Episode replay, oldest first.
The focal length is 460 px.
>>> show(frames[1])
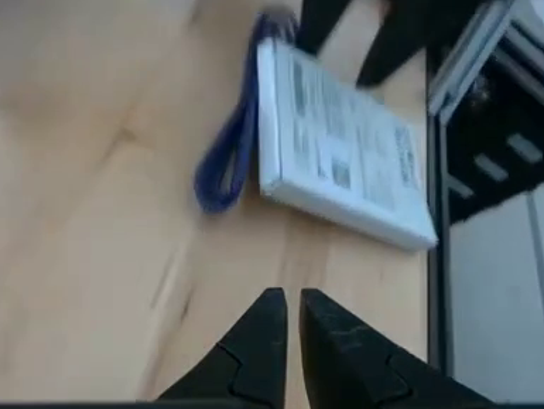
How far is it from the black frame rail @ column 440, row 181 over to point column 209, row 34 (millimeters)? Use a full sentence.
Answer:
A straight line from the black frame rail @ column 440, row 181 to point column 209, row 34 would be 178 mm long.
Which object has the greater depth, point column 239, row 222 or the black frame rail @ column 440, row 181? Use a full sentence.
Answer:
Checking point column 239, row 222 against the black frame rail @ column 440, row 181, the farther from the camera turns out to be the black frame rail @ column 440, row 181.
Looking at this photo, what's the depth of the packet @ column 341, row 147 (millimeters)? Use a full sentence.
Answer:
The packet @ column 341, row 147 appears at a camera distance of 234 mm.
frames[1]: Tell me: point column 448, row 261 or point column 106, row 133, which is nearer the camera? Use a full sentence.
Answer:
Between point column 448, row 261 and point column 106, row 133, the lens is nearest to point column 106, row 133.
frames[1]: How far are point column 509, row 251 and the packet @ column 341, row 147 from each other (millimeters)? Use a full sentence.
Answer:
Between point column 509, row 251 and the packet @ column 341, row 147, the distance is 1939 mm.
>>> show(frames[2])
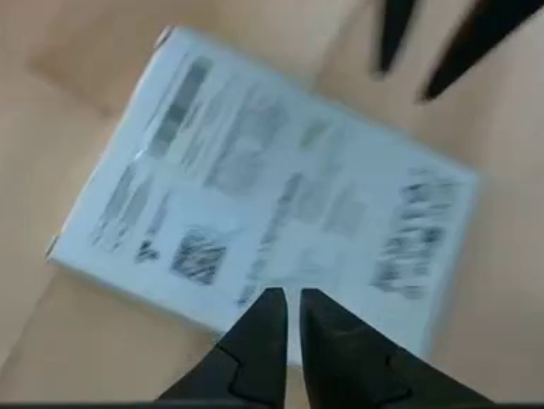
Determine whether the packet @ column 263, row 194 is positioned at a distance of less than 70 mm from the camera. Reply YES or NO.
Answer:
NO
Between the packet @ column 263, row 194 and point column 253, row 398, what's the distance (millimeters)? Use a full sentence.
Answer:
Between the packet @ column 263, row 194 and point column 253, row 398, the distance is 104 mm.
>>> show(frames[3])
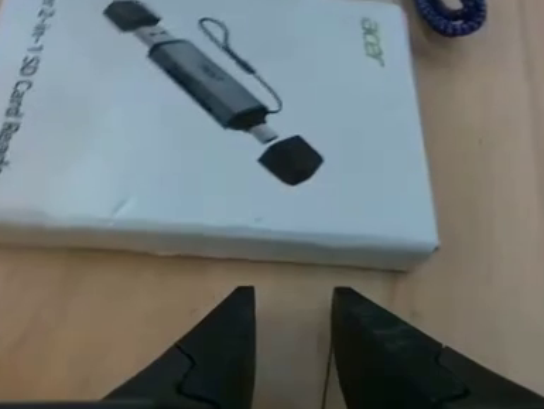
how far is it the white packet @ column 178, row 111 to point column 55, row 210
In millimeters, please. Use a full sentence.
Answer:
The white packet @ column 178, row 111 and point column 55, row 210 are 37 mm apart.
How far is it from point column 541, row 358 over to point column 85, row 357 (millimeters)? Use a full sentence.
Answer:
The direct distance between point column 541, row 358 and point column 85, row 357 works out to 104 mm.
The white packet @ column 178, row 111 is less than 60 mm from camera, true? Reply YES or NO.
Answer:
NO
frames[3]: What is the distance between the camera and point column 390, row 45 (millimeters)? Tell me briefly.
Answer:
The depth of point column 390, row 45 is 133 mm.
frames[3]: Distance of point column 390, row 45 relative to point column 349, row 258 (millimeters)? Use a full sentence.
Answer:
Measured point to point, point column 349, row 258 and point column 390, row 45 are 64 mm apart.
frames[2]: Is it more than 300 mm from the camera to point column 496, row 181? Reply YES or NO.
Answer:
NO
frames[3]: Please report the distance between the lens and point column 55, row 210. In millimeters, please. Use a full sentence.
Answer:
The camera is separated from point column 55, row 210 by 96 mm.
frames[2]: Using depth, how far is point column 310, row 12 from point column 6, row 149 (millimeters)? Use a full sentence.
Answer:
The distance of point column 310, row 12 from point column 6, row 149 is about 120 mm.
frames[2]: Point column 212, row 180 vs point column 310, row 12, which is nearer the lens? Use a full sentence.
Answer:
Checking point column 212, row 180 against point column 310, row 12, the one with less depth is point column 212, row 180.
